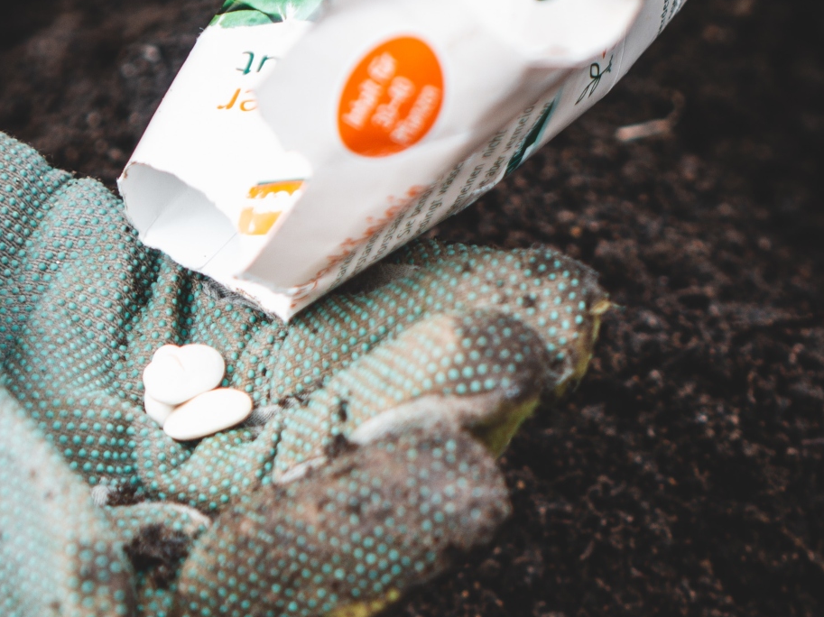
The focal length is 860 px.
The true width of the orange circle label on packet seen at (391, 97) is 2.1 centimeters.
Seen from the camera, the orange circle label on packet seen at (391, 97) lies at a depth of 13.9 centimeters.
Measured along its longest side, the white flat seed seen at (208, 414) is about 1.8 centimeters.
Seen from the camera, the white flat seed seen at (208, 414) lies at a depth of 16.9 centimeters.
